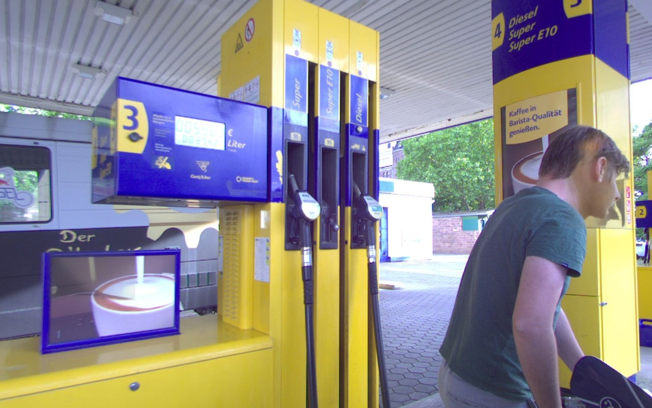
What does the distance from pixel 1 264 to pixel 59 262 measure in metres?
0.47

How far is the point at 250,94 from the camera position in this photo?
142 centimetres

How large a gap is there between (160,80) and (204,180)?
0.30m

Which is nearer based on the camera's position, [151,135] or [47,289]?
[151,135]

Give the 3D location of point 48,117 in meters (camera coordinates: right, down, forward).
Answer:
(-2.97, -0.89, 4.75)

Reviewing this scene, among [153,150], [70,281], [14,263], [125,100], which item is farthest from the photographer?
[70,281]

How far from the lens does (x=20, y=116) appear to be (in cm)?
459

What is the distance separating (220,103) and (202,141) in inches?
6.1

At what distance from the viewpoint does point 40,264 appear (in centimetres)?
443

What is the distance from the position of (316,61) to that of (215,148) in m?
0.46

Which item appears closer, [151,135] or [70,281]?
[151,135]

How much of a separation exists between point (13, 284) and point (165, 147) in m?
4.14

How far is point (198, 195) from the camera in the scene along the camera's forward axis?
1.49m

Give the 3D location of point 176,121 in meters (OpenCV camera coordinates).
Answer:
(-0.50, -0.27, 1.47)

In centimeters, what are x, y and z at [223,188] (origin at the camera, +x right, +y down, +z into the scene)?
(-32, -4, 134)

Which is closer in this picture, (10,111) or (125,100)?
(125,100)

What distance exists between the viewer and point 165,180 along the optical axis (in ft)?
3.94

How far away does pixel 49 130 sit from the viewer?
15.4ft

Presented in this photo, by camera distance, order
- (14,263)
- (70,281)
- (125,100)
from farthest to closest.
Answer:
(70,281), (14,263), (125,100)

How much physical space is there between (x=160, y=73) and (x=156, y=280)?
4.24 meters

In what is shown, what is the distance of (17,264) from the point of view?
4364 millimetres

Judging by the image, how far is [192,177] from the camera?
1.48 meters

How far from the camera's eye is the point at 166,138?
1432mm
